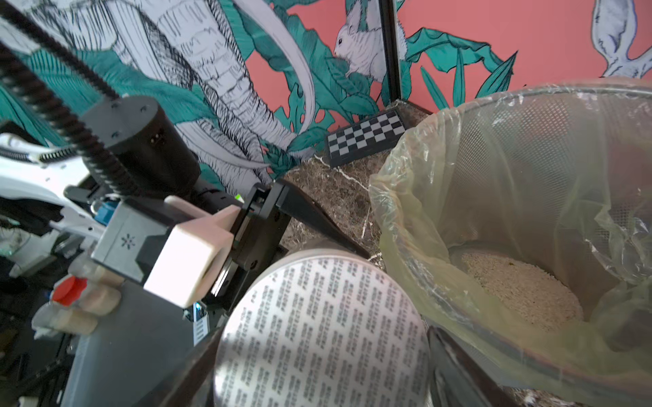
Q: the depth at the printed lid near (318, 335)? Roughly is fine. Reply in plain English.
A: From the lens, the printed lid near (318, 335) is about 3 in away.
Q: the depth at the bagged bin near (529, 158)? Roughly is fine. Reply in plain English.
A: From the lens, the bagged bin near (529, 158) is about 11 in away.
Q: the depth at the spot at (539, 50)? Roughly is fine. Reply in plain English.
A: From the lens, the spot at (539, 50) is about 16 in away.
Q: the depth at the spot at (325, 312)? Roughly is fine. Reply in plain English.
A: From the lens, the spot at (325, 312) is about 3 in away.
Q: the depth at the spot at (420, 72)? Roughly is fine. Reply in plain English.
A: From the lens, the spot at (420, 72) is about 27 in away.
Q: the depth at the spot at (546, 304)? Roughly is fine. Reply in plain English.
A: From the lens, the spot at (546, 304) is about 14 in away.
